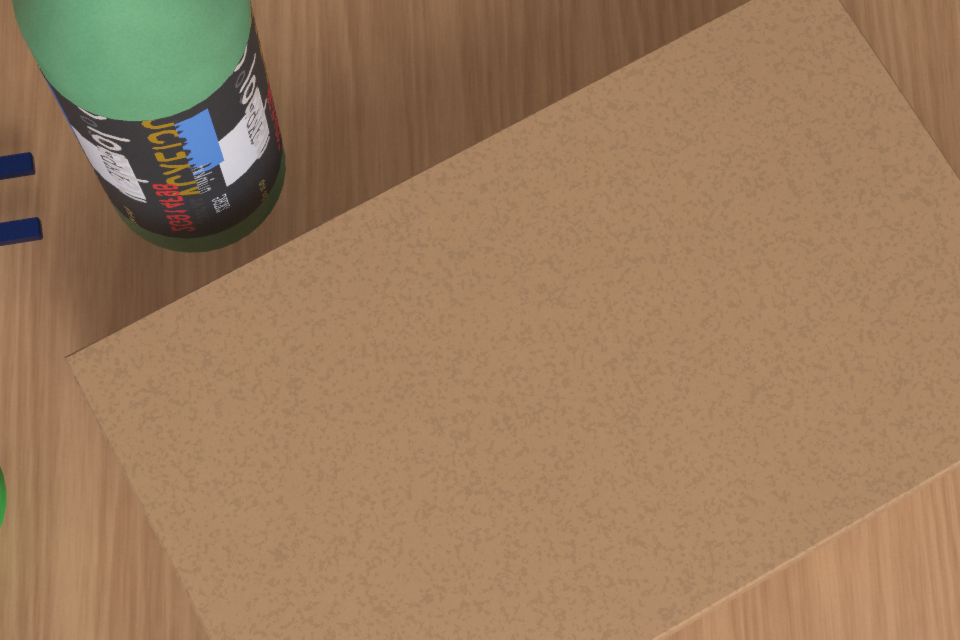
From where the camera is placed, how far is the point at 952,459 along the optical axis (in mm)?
502

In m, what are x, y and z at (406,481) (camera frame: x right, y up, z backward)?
(-0.021, -0.045, -0.496)

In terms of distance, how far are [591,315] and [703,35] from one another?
0.312 ft

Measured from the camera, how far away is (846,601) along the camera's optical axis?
54.1 centimetres

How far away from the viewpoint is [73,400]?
1.809ft

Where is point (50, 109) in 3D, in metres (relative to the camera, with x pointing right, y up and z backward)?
(-0.140, 0.069, -0.577)

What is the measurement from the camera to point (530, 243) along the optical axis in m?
0.516

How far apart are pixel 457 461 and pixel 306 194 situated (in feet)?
0.393

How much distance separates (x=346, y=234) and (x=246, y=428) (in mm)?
64

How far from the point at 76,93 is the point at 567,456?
16.7 centimetres

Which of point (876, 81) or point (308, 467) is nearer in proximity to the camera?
point (308, 467)

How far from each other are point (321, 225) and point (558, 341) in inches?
3.03

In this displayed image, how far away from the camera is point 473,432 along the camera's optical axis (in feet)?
1.642

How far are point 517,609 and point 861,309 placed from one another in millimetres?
133

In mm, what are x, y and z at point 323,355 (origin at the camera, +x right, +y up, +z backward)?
(-45, -10, -506)

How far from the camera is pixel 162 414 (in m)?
0.500

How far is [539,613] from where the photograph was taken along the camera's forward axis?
0.487 meters

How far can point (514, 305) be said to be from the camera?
51.1cm

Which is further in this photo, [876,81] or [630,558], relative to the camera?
[876,81]

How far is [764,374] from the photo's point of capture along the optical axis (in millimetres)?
507
